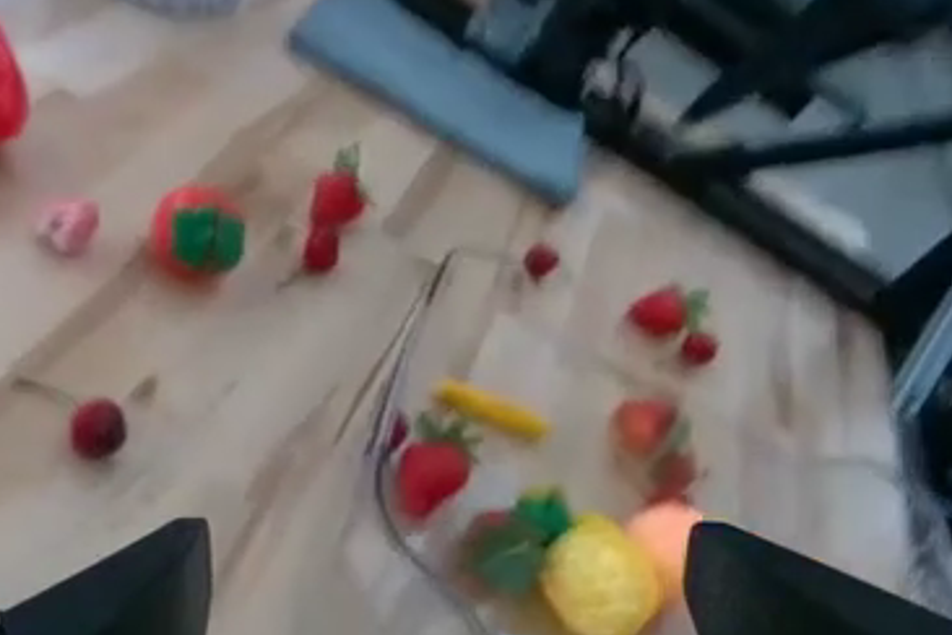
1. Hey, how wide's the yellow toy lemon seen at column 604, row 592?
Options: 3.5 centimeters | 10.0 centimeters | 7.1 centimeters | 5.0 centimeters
5.0 centimeters
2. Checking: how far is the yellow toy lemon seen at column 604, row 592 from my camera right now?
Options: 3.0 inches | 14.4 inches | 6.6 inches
14.4 inches
